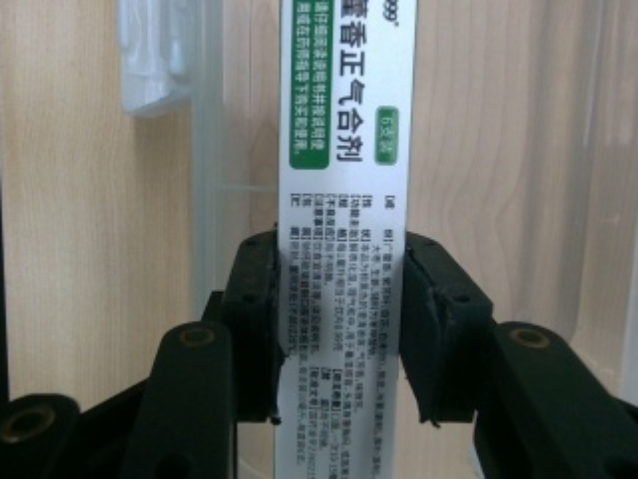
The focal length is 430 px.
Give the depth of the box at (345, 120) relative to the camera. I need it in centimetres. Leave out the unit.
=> 9.3
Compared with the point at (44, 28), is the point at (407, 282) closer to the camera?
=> Yes
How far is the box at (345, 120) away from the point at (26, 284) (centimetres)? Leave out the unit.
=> 20.2
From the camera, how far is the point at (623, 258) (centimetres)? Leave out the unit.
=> 23.5
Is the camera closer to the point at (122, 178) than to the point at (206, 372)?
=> No
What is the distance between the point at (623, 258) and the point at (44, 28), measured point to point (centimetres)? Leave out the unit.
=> 31.4
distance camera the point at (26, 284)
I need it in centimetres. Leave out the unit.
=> 21.3
